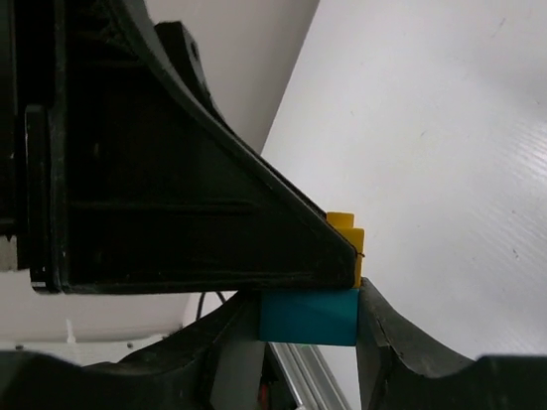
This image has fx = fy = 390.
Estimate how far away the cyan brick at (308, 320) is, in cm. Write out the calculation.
True size ~ 1.7 cm
Edges: (307, 344), (310, 292)
Size in the image = sqrt((310 - 307)**2 + (344 - 292)**2) = 52 px
Depth = focal length * true size / size in the image = 390 * 1.7 / 52 = 12.8 cm
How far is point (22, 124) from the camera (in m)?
0.10
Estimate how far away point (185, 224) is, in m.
0.11
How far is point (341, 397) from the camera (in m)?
0.43
